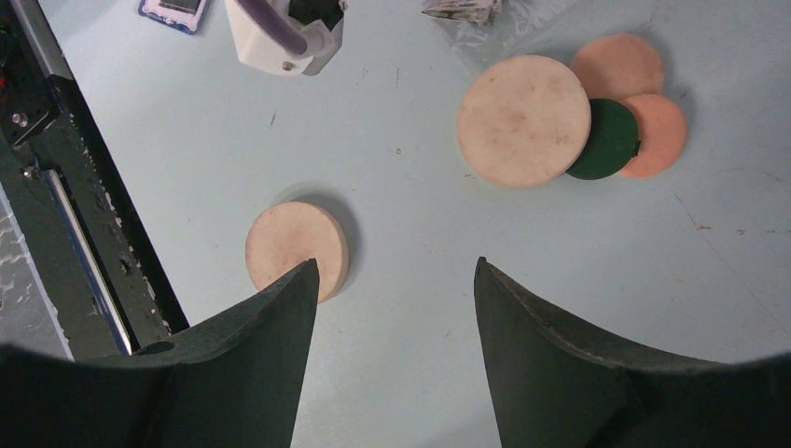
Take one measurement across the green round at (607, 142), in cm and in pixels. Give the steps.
Real span: about 4.8 cm
Edges: (596, 178), (621, 104)
Span in pixels = sqrt((621 - 596)^2 + (178 - 104)^2) = 78 px
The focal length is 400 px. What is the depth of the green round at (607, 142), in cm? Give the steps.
Depth = focal length * real span / span in pixels = 400 * 4.8 / 78 = 24.6 cm
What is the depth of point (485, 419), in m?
0.293
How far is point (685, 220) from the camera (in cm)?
26.0
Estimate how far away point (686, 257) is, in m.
0.260
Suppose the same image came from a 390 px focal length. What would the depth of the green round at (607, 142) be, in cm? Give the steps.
Depth = focal length * real span / span in pixels = 390 * 4.8 / 78 = 24.0 cm
